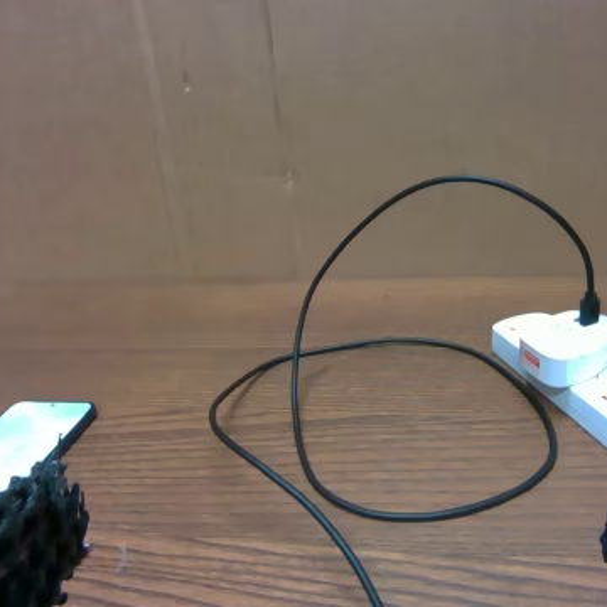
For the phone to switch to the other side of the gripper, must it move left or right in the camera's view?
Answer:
Right.
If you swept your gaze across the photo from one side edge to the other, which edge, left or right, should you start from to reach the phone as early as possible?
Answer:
Left.
